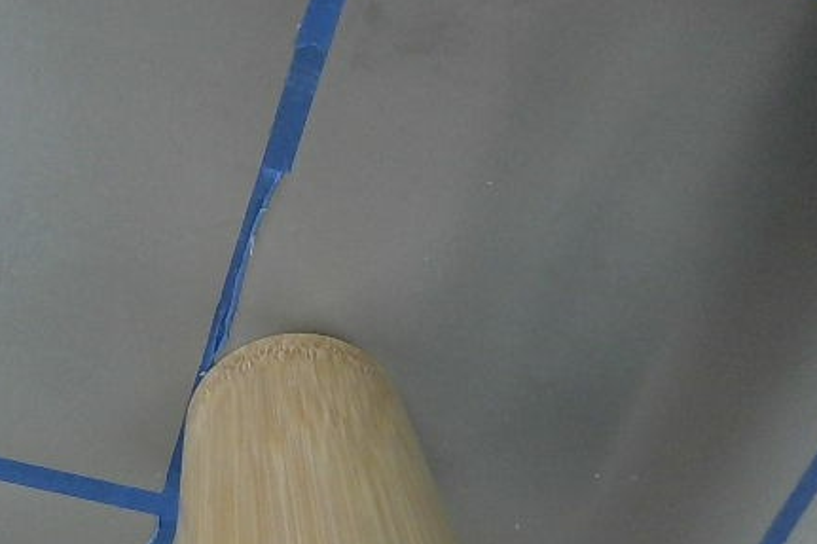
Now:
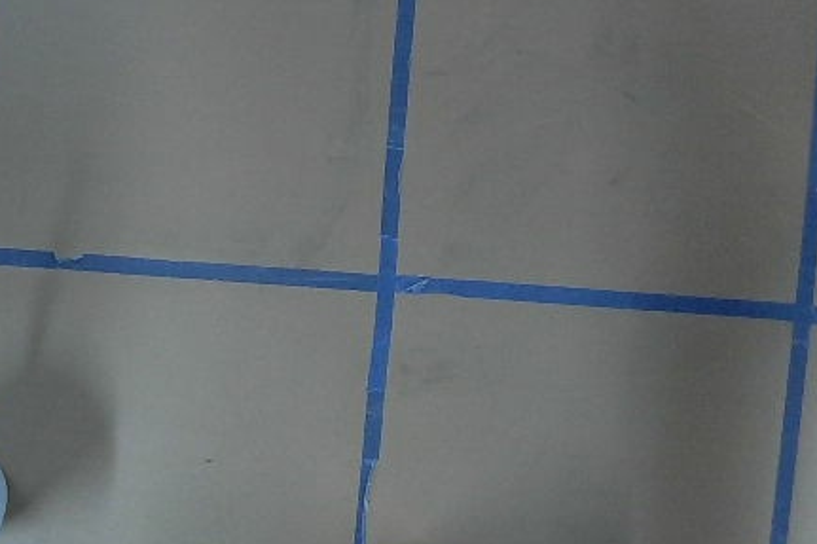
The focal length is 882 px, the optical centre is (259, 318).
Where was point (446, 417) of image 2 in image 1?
[423, 122]
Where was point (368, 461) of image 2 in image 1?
[271, 172]
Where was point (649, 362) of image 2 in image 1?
[795, 97]
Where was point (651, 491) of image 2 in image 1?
[710, 308]
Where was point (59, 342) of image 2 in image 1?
out of view
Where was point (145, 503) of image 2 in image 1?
out of view
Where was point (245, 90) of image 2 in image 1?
out of view
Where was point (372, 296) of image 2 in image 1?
out of view
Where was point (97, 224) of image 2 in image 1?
out of view
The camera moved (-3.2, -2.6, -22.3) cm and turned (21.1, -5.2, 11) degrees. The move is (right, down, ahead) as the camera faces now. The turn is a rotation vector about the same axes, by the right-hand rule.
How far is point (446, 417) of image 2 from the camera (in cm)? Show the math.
In image 1: (423, 122)
Lens distortion: small
With the camera's turn undone = (423, 122) rotated by (-21.1, 5.2, -11) degrees = (494, 413)
Shift in x = 494 - 446 = 48 px
Pixels from centre = 494 - 259 = 235 px
Depth = (focal length * move right - pixels from centre * move ahead) / shift = (882 * (-3.2) - 235 * (-22.3)) / 48 = (-2822.4 - (-5240.5)) / 48 = 2418.1 / 48 = 50.4 cm
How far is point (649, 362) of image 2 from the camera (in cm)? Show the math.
In image 1: (795, 97)
Lens distortion: small
With the camera's turn undone = (795, 97) rotated by (-21.1, 5.2, -11) degrees = (861, 315)
Shift in x = 861 - 649 = 212 px
Pixels from centre = 861 - 259 = 602 px
Depth = (focal length * move right - pixels from centre * move ahead) / shift = (882 * (-3.2) - 602 * (-22.3)) / 212 = (-2822.4 - (-13424.6)) / 212 = 10602.2 / 212 = 50.0 cm
